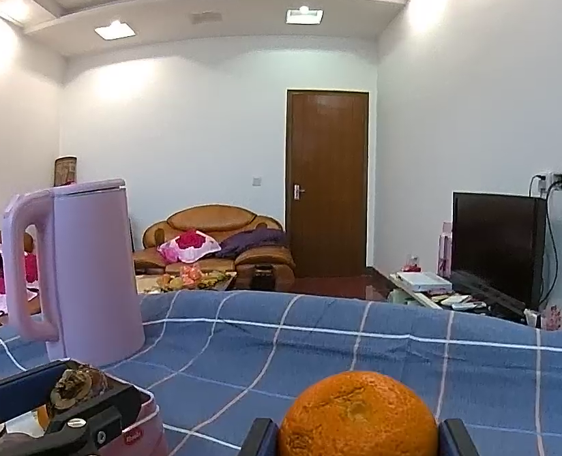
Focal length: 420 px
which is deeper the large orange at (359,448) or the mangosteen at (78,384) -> mangosteen
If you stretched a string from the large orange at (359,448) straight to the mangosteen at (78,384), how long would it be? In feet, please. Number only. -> 0.4
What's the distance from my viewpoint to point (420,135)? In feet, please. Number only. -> 10.0
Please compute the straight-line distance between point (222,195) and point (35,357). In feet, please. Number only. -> 12.9
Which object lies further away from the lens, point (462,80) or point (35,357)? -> point (462,80)
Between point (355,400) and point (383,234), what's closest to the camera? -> point (355,400)
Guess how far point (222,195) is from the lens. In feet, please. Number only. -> 14.3
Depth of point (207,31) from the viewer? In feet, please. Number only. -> 13.7
